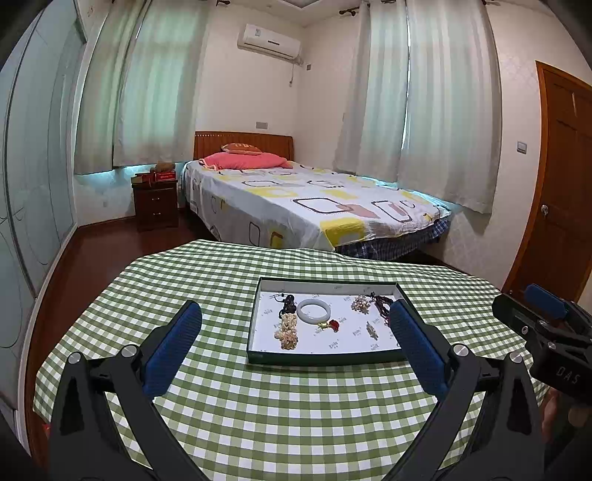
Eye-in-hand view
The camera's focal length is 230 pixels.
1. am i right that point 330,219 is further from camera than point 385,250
Nope.
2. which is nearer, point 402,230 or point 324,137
Point 402,230.
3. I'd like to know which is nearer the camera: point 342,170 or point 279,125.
Point 342,170.
